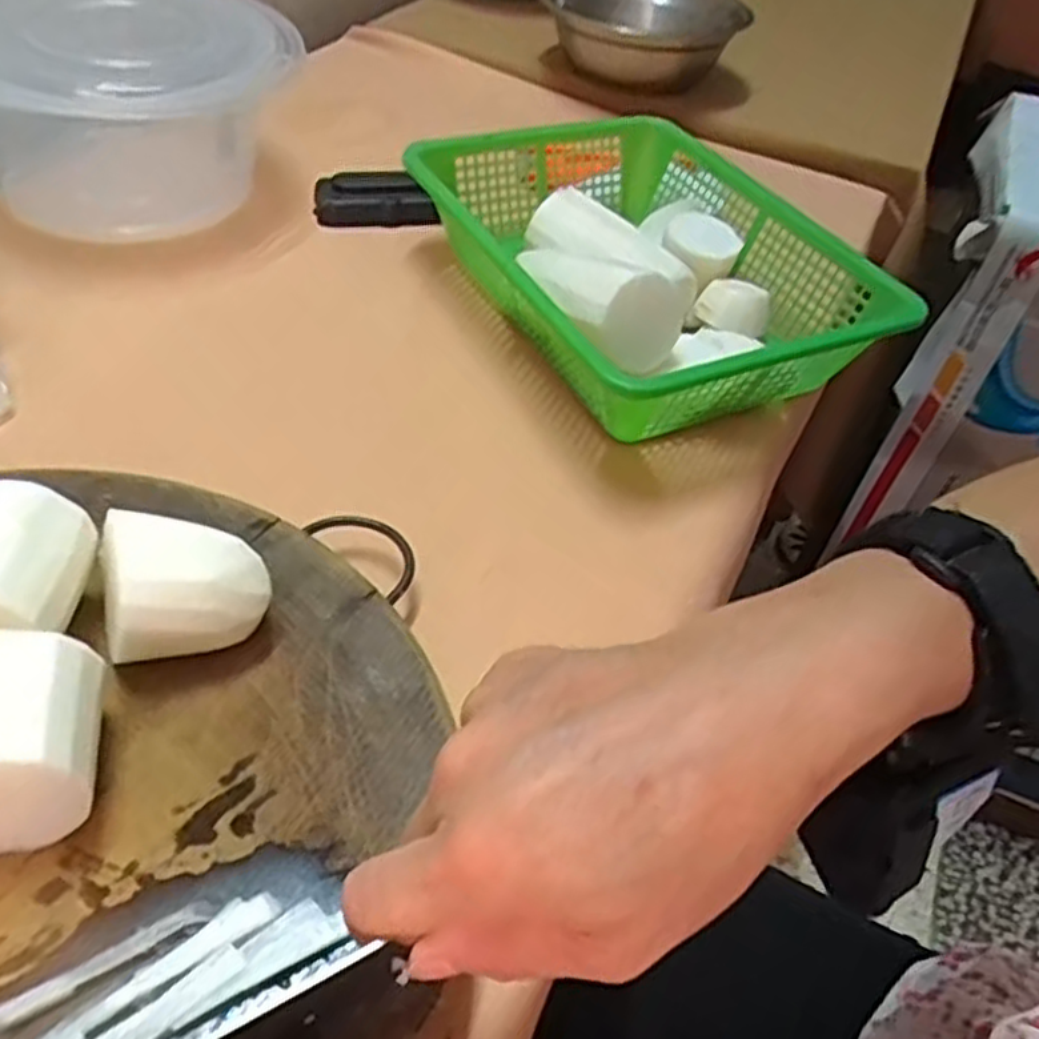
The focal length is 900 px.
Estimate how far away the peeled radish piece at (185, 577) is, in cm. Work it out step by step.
Opposite edges: (103, 587), (271, 587)
Real size: about 6.5 cm
Size in pixels = 271 - 103 = 168 px
Depth = focal length * real size / size in pixels = 900 * 6.5 / 168 = 34.8 cm
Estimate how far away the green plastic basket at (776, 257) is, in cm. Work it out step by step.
Opposite edges: (402, 159), (924, 316)
Real size: about 36.9 cm
Size in pixels = sqrt((924 - 402)^2 + (316 - 159)^2) = 545 px
Depth = focal length * real size / size in pixels = 900 * 36.9 / 545 = 60.9 cm
